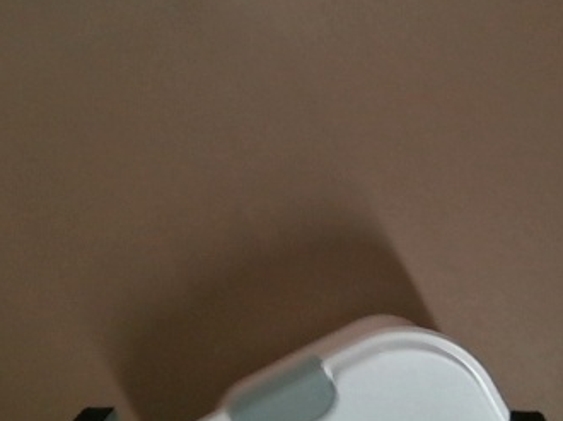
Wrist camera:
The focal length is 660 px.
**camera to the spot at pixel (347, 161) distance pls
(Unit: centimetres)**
About 51.6 cm.

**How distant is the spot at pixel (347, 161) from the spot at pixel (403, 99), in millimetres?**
approx 65 mm

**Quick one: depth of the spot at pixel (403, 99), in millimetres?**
Around 507 mm.

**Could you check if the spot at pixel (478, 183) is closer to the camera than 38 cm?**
No.

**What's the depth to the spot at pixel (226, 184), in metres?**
I'd estimate 0.527 m.

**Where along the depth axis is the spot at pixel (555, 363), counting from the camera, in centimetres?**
52.5 cm from the camera.

